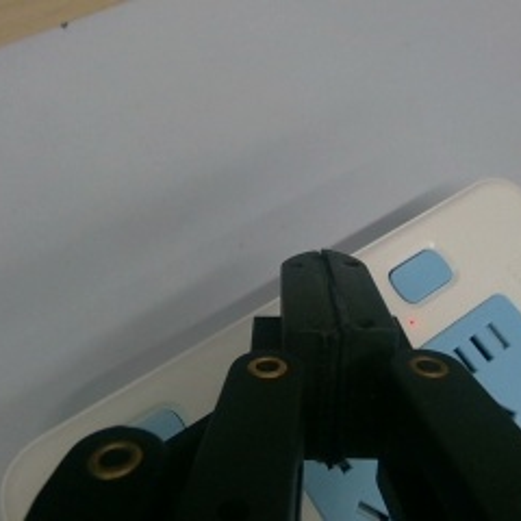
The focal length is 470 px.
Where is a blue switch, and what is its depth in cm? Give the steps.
Position in the image: (420, 274)
Edge pixels: (409, 260), (431, 292)
Span in the image = √((431 - 409)² + (292 - 260)²) = 39 px
Actual span ≈ 1.1 cm
Depth = focal length × actual span / span in the image = 470 × 1.1 / 39 = 13.3 cm
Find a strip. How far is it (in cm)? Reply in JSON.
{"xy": [511, 283], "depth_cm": 13.4}
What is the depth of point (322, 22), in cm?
21.6
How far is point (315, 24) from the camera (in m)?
0.215
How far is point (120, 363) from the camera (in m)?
0.145
